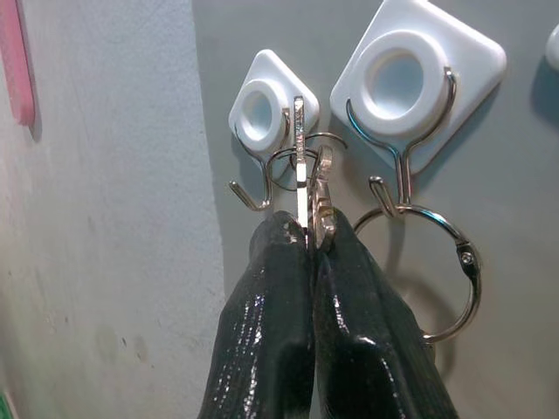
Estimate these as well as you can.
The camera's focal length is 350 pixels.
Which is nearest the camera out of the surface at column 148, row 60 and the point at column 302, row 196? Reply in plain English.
From the camera's viewpoint, the closer of the surface at column 148, row 60 and the point at column 302, row 196 is the point at column 302, row 196.
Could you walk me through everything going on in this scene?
Two white diamond-shaped hooks with round centres and metal wire ends are mounted on a grey surface, and a hinged metal ring hangs from the larger one. Black gripper fingers reach in from the bottom and hold shiny metal items near the smaller hook. A paler surface fills the left side, with part of a pink object at the upper left.
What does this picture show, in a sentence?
It shows a black gripper holding shiny metal items by a white adhesive-style hook, next to a bigger white hook with a metal ring hanging from it.
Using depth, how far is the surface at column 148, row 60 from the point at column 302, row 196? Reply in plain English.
Measured in 3D, the distance from the surface at column 148, row 60 to the point at column 302, row 196 is 0.170 m.
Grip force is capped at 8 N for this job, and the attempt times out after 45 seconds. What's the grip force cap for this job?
8 N
